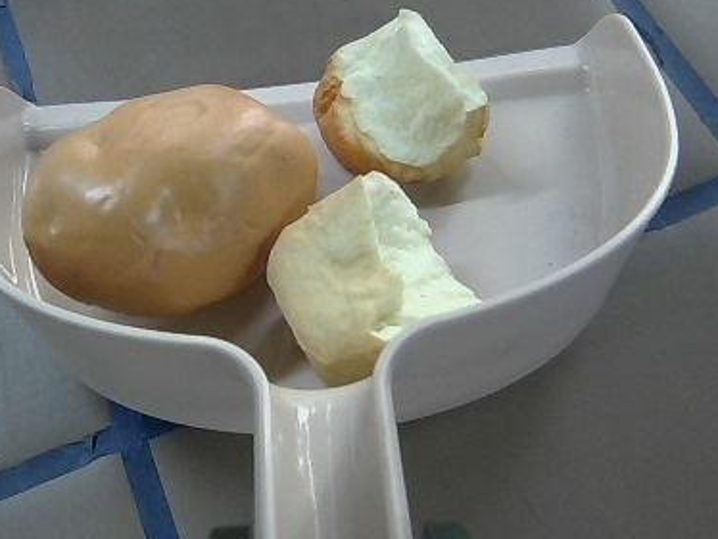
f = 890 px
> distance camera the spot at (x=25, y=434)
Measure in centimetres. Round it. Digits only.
30
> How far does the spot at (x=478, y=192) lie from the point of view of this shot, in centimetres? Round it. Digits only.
30
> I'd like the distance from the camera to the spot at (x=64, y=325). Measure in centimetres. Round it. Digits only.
21
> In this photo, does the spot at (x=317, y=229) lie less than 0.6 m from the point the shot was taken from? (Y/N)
Y
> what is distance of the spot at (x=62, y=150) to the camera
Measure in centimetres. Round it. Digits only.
25
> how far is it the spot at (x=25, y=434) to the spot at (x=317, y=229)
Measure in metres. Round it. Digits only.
0.13
